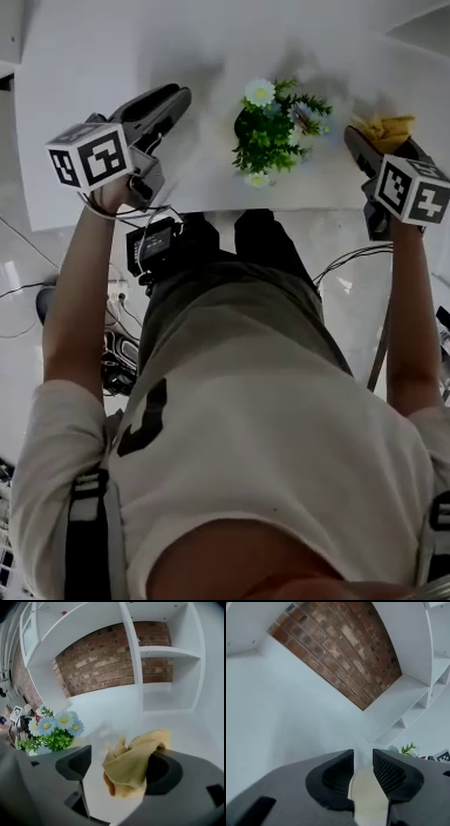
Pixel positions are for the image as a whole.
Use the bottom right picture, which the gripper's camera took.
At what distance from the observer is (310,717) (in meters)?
0.282

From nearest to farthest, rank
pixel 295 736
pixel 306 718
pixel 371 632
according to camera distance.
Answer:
pixel 295 736 → pixel 306 718 → pixel 371 632

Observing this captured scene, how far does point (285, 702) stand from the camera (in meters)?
0.240

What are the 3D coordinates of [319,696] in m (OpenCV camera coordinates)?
(-0.097, -0.088, 0.431)

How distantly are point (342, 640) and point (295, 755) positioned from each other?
505 mm

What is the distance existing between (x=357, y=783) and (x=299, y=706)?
295 mm

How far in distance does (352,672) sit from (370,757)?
49.3cm

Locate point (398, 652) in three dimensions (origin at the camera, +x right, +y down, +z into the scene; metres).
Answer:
(0.331, -0.371, 0.325)

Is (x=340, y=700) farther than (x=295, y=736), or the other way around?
(x=340, y=700)

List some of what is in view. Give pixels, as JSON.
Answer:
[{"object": "flower pot", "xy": [409, 749]}]

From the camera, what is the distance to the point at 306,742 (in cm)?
20.8

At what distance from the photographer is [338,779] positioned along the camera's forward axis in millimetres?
79

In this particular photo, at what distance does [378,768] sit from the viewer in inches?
3.47

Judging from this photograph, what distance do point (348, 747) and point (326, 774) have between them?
259mm

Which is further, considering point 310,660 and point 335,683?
point 335,683

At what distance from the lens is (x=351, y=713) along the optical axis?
56.8cm

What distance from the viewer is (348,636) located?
334mm

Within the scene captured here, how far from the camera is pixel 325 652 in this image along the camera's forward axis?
0.379 m
